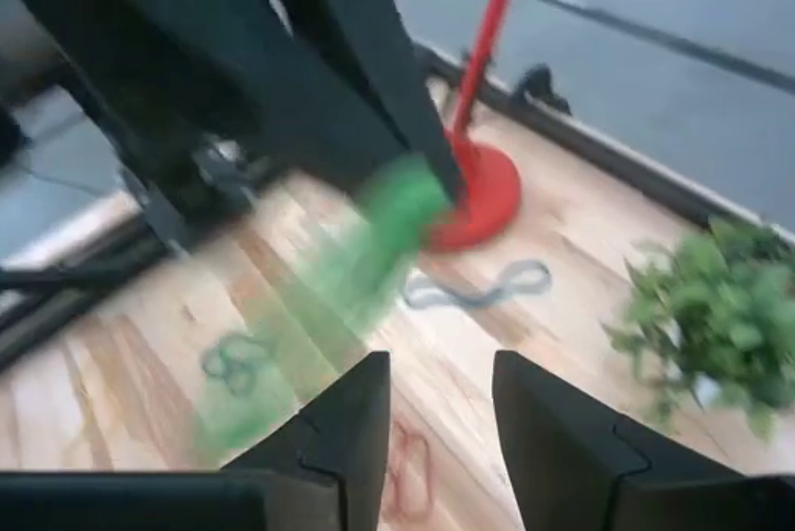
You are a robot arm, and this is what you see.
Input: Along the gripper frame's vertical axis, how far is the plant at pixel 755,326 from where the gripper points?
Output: down 0.066 m
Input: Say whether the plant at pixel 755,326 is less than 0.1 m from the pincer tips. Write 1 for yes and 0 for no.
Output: 0
